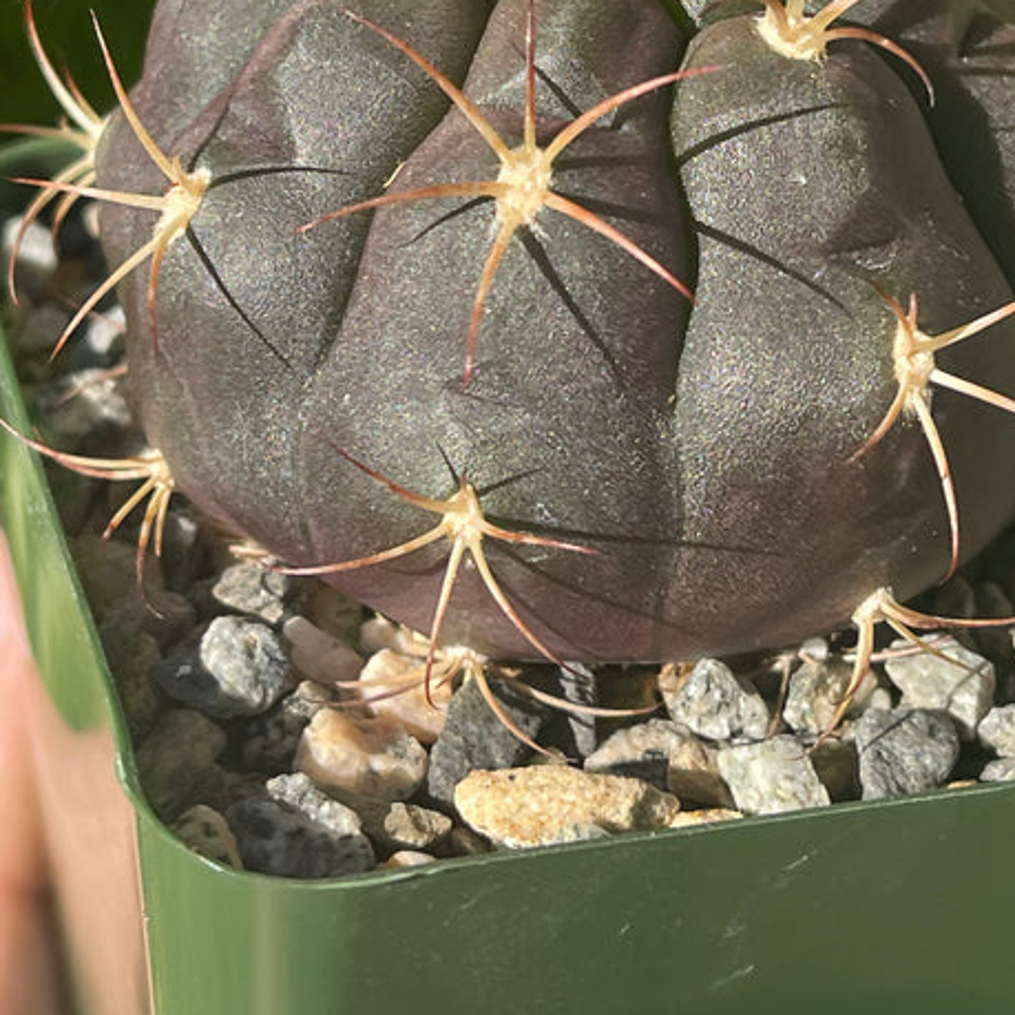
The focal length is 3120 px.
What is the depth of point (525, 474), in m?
0.190
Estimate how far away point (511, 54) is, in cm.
19.3
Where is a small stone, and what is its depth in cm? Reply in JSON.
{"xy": [558, 803], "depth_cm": 19.7}
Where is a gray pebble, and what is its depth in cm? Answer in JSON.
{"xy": [299, 832], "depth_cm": 19.5}
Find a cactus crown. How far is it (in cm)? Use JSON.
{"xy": [604, 202], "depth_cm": 18.8}
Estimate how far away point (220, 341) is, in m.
0.198
